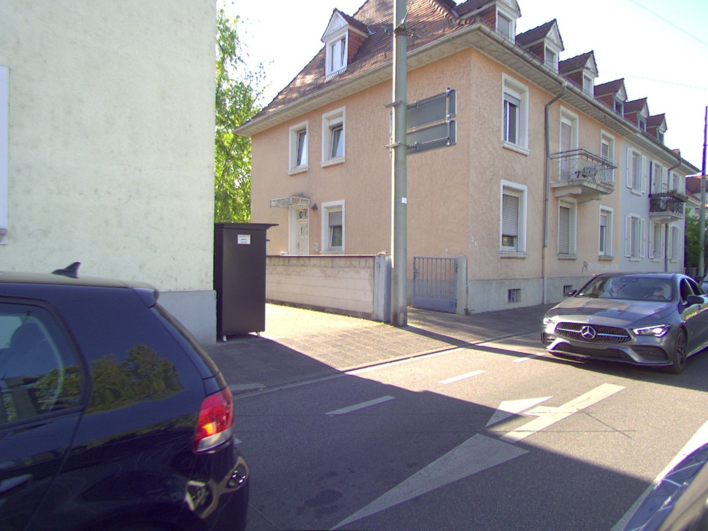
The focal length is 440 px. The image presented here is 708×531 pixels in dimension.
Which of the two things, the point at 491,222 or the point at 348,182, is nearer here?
the point at 491,222

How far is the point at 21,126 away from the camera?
5.23 metres

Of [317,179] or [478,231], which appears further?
[317,179]

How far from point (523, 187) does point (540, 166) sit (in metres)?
1.31

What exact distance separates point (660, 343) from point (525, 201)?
898 cm

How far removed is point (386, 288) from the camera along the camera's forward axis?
32.7ft

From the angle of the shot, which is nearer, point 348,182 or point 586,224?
point 348,182

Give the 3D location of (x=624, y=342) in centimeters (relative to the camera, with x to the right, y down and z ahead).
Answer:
(379, 105, 649)

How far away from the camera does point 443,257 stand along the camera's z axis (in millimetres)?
13018

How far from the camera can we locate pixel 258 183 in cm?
2020

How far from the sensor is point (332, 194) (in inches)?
646

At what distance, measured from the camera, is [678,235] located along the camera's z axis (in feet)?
95.1

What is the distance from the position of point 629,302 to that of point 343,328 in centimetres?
480

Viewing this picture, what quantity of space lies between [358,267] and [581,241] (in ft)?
37.3

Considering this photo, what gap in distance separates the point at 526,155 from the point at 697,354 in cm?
824

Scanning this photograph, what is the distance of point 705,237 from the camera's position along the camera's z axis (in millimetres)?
32762

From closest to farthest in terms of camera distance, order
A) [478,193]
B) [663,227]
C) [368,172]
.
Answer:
1. [478,193]
2. [368,172]
3. [663,227]

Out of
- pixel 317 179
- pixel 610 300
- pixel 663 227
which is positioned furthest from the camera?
pixel 663 227

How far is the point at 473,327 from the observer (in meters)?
10.2

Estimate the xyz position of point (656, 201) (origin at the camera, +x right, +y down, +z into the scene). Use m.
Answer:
(16.25, -3.32, 24.80)

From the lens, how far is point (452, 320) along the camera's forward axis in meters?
10.8

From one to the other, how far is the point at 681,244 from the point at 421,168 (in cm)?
2406

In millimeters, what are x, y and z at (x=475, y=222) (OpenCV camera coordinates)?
(3368, -1152, 12535)
